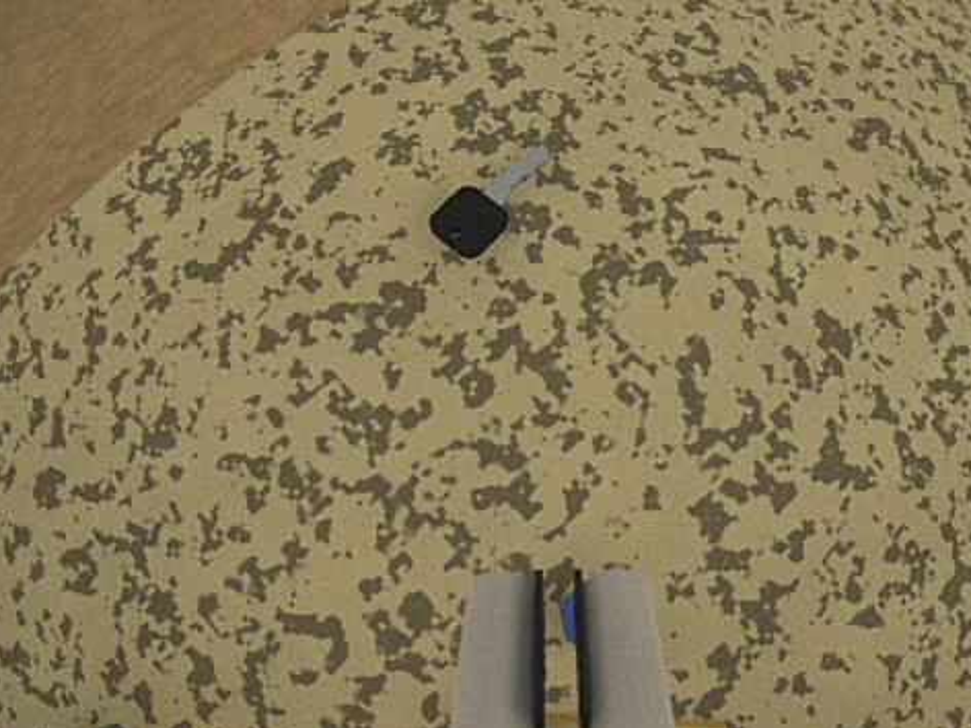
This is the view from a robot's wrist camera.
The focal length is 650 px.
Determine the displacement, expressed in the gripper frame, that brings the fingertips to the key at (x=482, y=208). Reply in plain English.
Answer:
From the current fingertip position, the key at (x=482, y=208) is reached by moving 2.5 cm to the left, 5.1 cm up and 13.3 cm forward.
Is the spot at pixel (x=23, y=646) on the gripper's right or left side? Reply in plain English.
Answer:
For alignment with the spot at pixel (x=23, y=646), the direction of travel is left.
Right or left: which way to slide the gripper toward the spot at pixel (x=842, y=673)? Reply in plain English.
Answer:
Compared with the jaws, the spot at pixel (x=842, y=673) is off to the right.
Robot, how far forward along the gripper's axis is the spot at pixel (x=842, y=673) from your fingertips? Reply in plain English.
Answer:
Ignoring sideways offset, the spot at pixel (x=842, y=673) is ahead of the fingertips along the approach axis by 3.3 cm.
